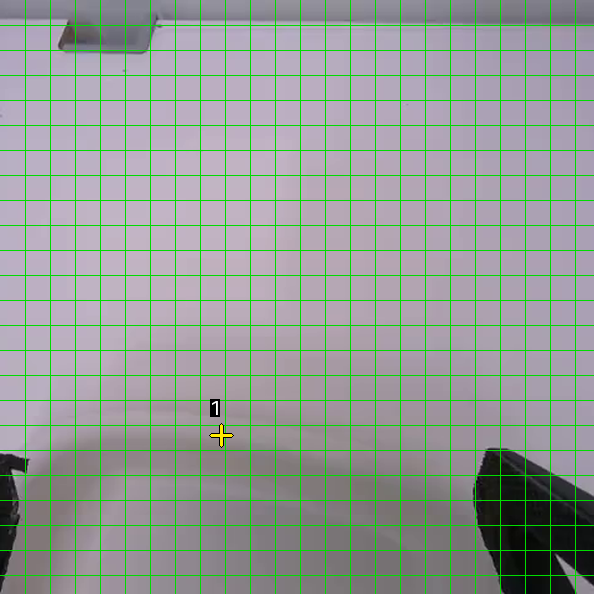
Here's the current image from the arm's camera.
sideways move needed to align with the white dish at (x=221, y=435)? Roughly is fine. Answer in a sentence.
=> It's 1 centimeter left.
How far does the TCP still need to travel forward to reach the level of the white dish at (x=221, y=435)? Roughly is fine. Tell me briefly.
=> Around 7 centimeters to go.
